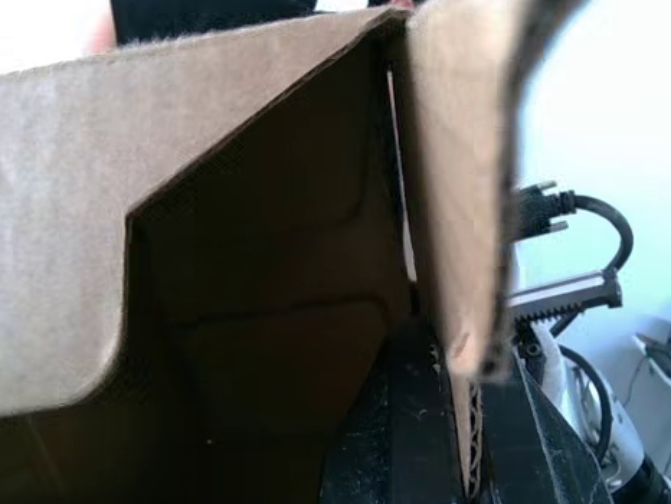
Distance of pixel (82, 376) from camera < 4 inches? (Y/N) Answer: Y.
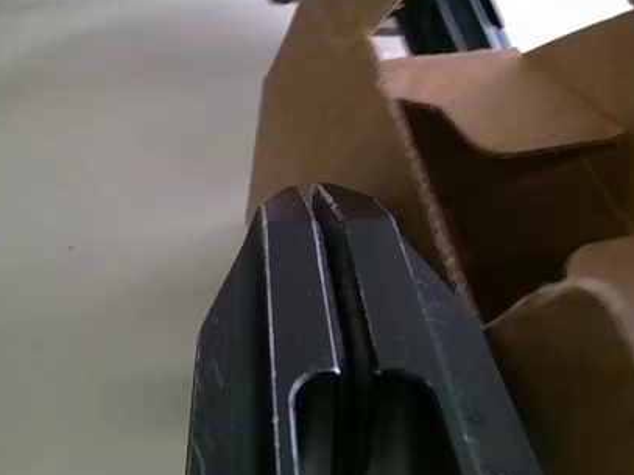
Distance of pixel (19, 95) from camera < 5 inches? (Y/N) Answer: N.
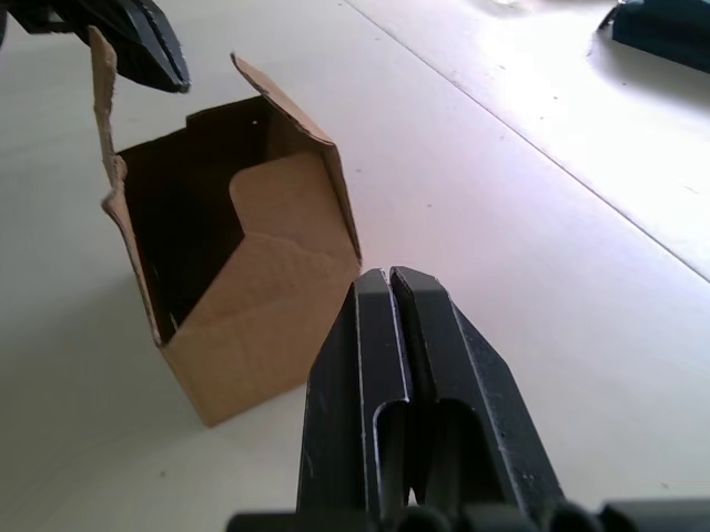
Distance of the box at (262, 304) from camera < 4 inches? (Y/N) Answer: N.
